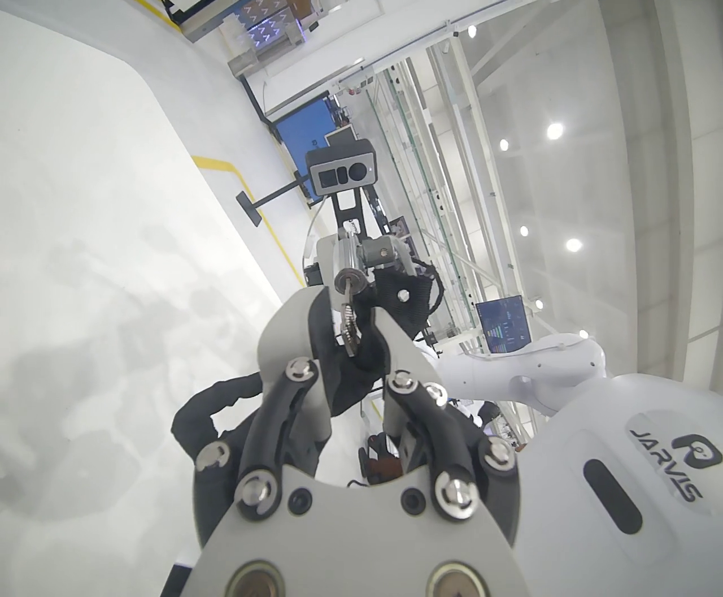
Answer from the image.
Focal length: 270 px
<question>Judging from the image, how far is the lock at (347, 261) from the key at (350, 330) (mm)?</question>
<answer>The distance is about 41 millimeters.</answer>
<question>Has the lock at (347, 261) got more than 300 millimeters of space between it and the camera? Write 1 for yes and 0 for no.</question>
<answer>0</answer>
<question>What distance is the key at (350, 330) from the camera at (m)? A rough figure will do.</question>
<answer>The key at (350, 330) sits about 0.12 meters away.</answer>
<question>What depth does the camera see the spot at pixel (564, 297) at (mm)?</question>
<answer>Somewhere near 4077 millimeters.</answer>
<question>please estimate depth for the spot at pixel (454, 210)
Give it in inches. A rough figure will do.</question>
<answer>It's about 199 inches away.</answer>
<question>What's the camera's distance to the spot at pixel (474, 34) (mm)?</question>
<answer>Roughly 3336 millimeters from the viewpoint.</answer>
